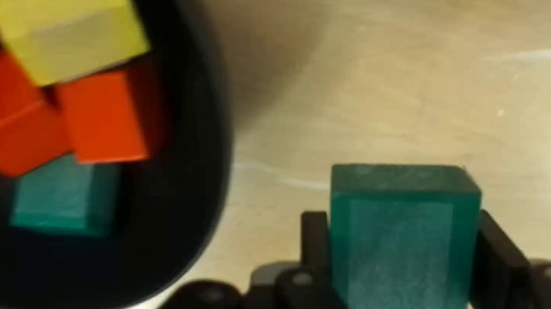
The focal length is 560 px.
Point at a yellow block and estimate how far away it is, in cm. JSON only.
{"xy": [65, 15], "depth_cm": 17.7}
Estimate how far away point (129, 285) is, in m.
0.215
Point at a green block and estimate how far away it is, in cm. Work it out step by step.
Position in the image: (401, 273)
Opposite edges: (329, 245), (474, 249)
Size in pixels = √((474 − 329)² + (249 − 245)²) = 145 px
Physical size ≈ 3.7 cm
Distance from the camera = focal length × physical size ÷ size in pixels = 560 × 3.7 ÷ 145 = 14.3 cm
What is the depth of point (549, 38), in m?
0.206
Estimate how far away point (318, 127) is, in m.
0.236
